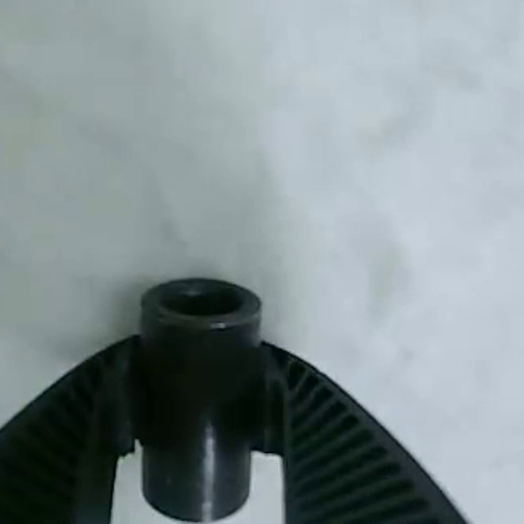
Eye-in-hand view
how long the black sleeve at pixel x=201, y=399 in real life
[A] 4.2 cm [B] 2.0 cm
A
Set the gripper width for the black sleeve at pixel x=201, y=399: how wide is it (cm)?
2.3 cm
